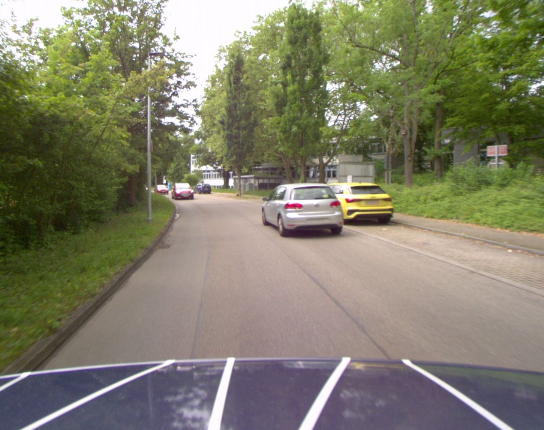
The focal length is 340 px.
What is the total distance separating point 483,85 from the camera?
81.1 ft

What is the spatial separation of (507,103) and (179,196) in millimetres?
26365

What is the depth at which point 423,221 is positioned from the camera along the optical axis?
1297 centimetres

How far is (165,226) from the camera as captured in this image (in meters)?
12.0

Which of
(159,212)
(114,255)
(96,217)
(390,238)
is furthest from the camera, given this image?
(159,212)

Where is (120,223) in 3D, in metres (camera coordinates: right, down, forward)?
(-5.83, 0.32, 12.39)

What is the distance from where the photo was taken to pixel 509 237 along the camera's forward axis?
962cm

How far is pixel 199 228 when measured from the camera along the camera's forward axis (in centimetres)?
1267

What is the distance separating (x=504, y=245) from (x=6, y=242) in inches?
418

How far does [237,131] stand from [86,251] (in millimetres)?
24926

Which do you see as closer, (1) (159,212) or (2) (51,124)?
(2) (51,124)

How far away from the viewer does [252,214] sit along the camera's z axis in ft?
56.6

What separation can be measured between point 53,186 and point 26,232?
139cm

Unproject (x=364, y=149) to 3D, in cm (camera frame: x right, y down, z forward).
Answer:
(1350, -990, 5285)

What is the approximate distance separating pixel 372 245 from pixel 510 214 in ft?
15.9

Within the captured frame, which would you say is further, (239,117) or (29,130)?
(239,117)

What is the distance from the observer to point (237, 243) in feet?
31.1

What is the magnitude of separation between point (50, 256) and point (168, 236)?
444cm

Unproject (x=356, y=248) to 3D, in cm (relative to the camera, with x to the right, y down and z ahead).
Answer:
(192, 77, 847)

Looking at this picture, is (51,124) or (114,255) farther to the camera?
(114,255)

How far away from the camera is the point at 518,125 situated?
81.5 ft

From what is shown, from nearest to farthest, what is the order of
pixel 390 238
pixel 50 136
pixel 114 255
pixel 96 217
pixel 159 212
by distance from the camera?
pixel 50 136
pixel 114 255
pixel 390 238
pixel 96 217
pixel 159 212

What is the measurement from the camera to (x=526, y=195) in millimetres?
11161
